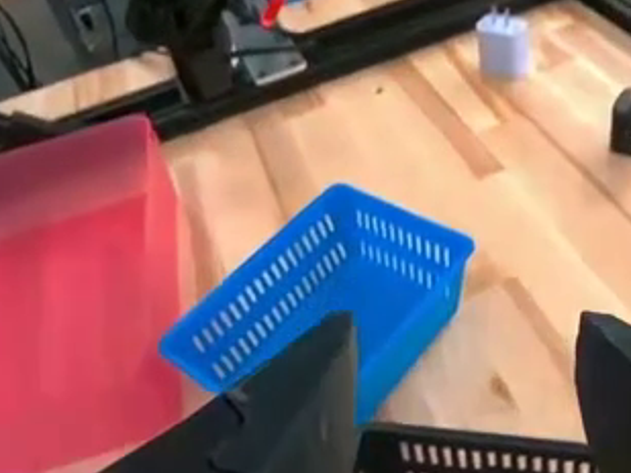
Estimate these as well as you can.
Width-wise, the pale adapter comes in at 0.044 m.
